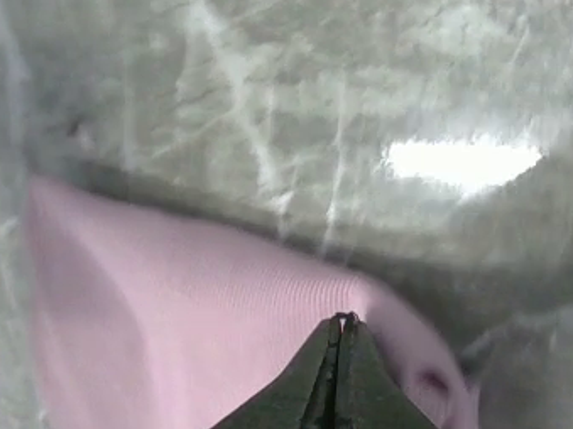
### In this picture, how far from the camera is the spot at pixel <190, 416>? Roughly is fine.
9 inches

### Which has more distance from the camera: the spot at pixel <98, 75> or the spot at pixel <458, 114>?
the spot at pixel <98, 75>

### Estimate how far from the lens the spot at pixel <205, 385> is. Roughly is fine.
9 inches

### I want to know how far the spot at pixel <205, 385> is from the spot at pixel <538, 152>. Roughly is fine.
5 inches

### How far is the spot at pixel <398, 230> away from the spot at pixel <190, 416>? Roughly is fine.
4 inches

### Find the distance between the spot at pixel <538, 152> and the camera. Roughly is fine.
5 inches

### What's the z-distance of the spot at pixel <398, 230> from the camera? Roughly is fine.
7 inches

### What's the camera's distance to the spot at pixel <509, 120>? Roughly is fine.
5 inches

